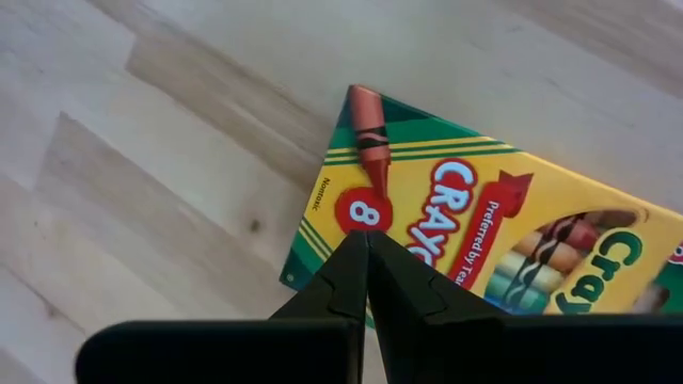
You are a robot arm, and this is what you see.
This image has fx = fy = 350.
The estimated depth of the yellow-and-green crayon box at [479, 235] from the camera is 0.11 m.
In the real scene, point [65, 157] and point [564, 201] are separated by 0.19 m, point to point.
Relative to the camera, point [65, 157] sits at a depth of 0.15 m.
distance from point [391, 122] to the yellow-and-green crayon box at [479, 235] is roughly 0.04 m
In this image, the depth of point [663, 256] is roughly 0.10 m.
